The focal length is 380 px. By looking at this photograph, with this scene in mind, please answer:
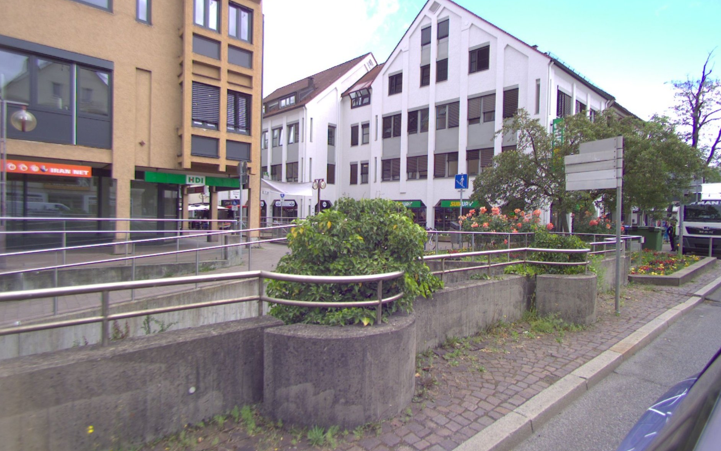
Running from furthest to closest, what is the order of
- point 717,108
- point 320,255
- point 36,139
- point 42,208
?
point 717,108
point 42,208
point 36,139
point 320,255

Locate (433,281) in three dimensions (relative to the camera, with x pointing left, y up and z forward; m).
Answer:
(-2.31, -1.69, 11.98)

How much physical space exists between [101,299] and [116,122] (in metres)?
6.74

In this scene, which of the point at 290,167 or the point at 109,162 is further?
the point at 290,167

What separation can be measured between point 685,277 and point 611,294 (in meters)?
3.30

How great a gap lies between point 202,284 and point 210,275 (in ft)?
2.69

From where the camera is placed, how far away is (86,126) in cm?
1218

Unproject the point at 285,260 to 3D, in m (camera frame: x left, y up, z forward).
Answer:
(0.64, -0.29, 3.25)

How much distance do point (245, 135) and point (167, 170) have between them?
11.5 feet

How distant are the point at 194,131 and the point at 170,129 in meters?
0.94

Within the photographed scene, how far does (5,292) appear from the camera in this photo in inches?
337

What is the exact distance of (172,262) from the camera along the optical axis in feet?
35.6

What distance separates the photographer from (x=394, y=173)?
108 ft

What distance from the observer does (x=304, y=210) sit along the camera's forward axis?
1262 inches

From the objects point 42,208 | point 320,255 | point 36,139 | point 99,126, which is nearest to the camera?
point 320,255

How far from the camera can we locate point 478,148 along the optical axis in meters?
24.9

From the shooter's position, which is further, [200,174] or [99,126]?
[200,174]

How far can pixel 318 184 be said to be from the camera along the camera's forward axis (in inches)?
1052

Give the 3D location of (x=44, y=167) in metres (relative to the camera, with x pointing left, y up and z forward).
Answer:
(9.70, 1.71, 11.53)

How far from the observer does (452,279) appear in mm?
11969

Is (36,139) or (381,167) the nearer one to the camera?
(36,139)

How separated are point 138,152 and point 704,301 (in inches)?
634

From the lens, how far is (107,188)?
48.1 feet
